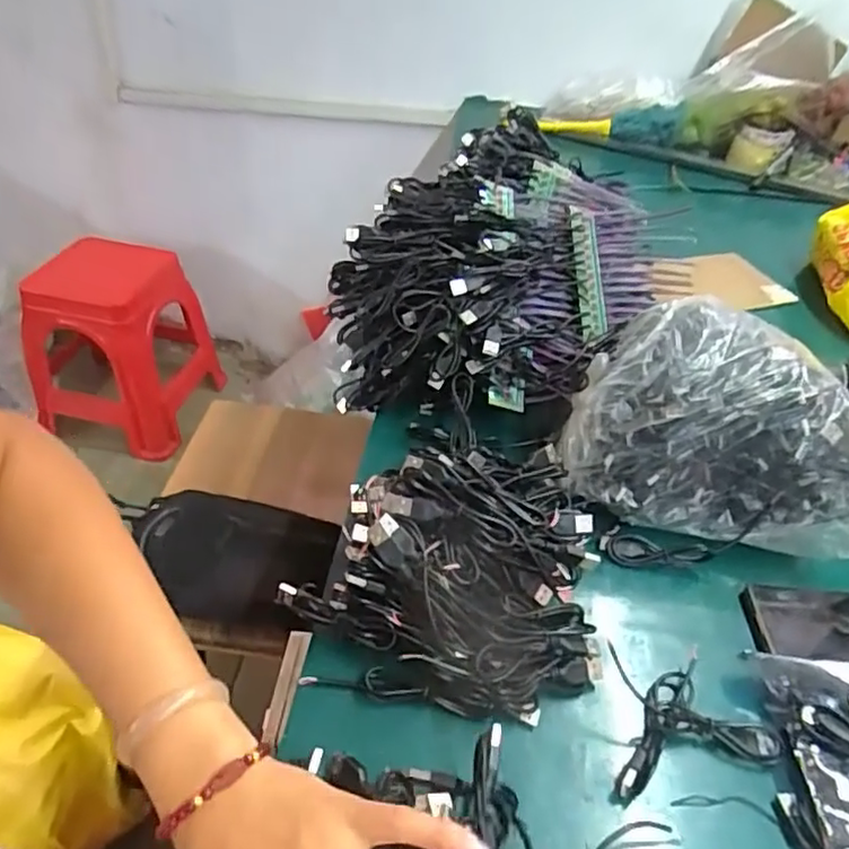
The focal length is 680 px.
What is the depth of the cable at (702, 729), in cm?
43.4
